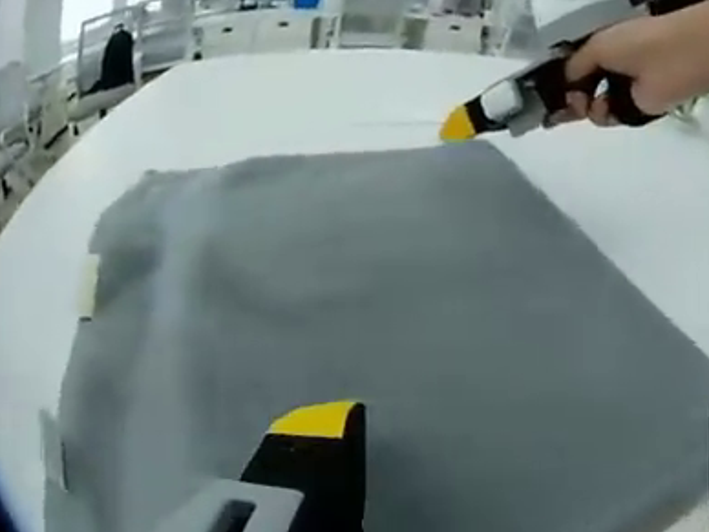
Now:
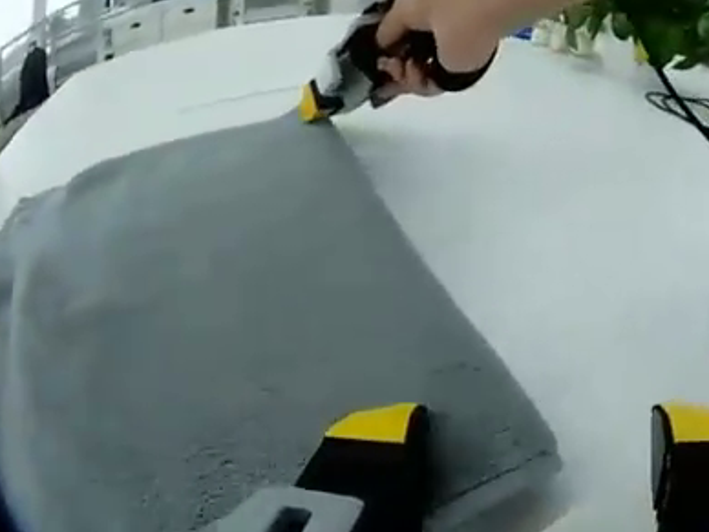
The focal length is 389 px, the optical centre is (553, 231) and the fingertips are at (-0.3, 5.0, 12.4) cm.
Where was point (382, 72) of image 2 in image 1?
[567, 103]
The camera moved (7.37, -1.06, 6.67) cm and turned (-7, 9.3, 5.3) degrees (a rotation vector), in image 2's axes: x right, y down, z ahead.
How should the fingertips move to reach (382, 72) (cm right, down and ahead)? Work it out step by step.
In image 1: (567, 103)
Lens distortion: too large to triangulate
Estimated depth: about 22.6 cm
Right of the camera: about -11.4 cm
Down from the camera: about -10.7 cm
Offset = (right, down, depth) - fingertips = (-11.4, -10.7, 22.6) - (-0.3, 5.0, 12.4) = (-11.1, -15.7, 10.2) cm
Between the fingers? no
